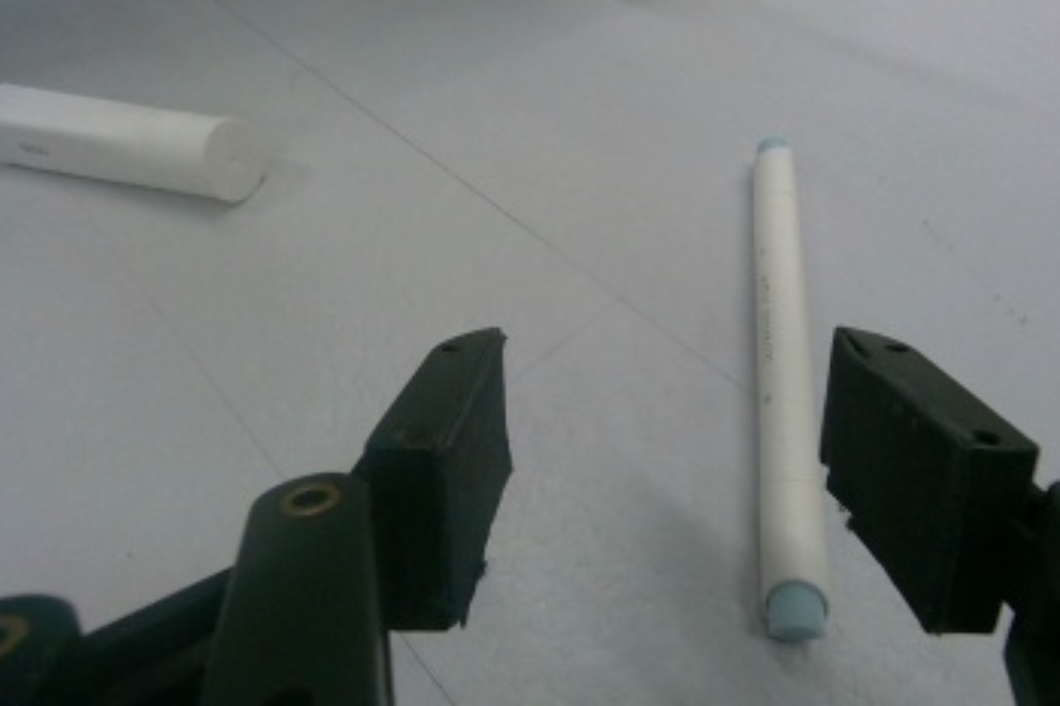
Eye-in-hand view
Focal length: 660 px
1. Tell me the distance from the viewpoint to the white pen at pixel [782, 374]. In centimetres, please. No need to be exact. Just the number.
15
